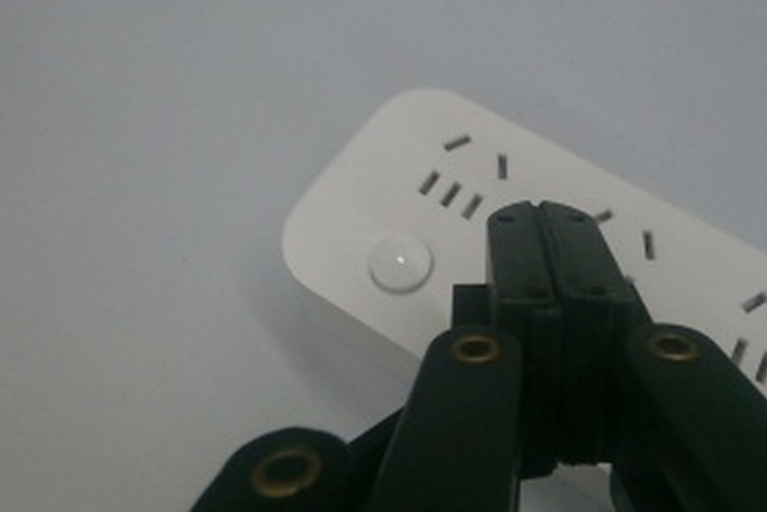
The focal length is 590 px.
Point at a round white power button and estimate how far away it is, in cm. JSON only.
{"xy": [399, 264], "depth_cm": 13.7}
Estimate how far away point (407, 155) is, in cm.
15.2
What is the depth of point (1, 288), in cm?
16.2
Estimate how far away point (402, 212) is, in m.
0.14
